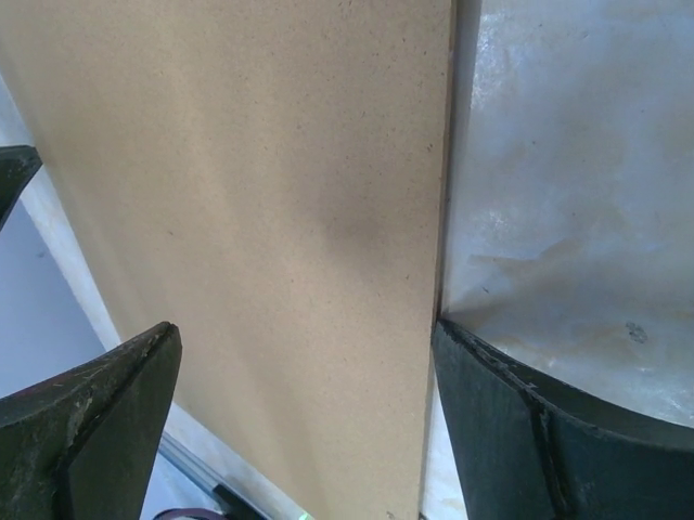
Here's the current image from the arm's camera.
**Question:** Distance of pixel [435, 254] from camera < 8 centimeters? (Y/N)
**Answer:** N

**Question:** How far is pixel [246, 366] beyond pixel [412, 224] as seen from the camera?
**Answer:** It's 12.8 centimeters deeper.

**Question:** I want to know how far pixel [521, 424] is from the camera.
**Answer:** Close to 8.8 centimeters.

**Question:** Please give distance of pixel [246, 366] from pixel [412, 224].
**Answer:** roughly 16.4 centimeters

**Question:** What is the distance between the camera and pixel [374, 225]?
**Answer:** Somewhere near 14.4 centimeters.

